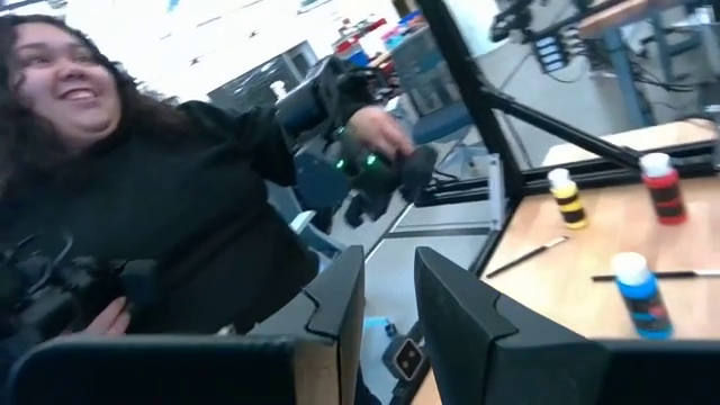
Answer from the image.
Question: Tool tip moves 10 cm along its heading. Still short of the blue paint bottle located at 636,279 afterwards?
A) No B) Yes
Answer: B)

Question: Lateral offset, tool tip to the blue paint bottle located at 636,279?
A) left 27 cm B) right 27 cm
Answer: B)

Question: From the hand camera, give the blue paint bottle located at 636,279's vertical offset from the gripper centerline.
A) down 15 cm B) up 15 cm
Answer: A)

